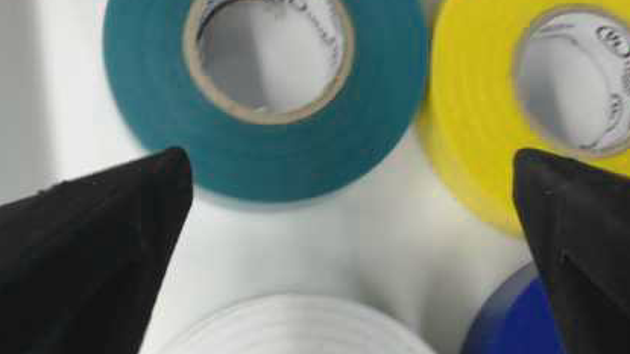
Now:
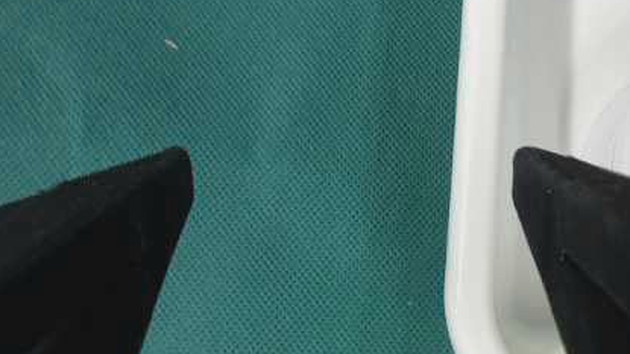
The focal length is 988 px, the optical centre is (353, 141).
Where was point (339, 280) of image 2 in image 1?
out of view
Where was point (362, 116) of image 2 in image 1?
out of view
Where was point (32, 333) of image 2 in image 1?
on the gripper
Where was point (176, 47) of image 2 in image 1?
out of view
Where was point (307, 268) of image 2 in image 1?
out of view
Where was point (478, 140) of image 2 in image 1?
out of view
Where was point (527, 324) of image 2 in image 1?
out of view
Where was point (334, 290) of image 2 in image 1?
out of view
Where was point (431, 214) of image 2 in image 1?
out of view
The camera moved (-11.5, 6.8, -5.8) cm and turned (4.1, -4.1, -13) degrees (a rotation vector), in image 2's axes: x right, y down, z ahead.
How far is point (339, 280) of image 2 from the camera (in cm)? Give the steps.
Same point in image 1: out of view, so can't triangulate
Depth ≈ 25.1 cm
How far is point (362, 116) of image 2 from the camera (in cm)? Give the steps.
Same point in image 1: out of view, so can't triangulate
Depth ≈ 26.2 cm
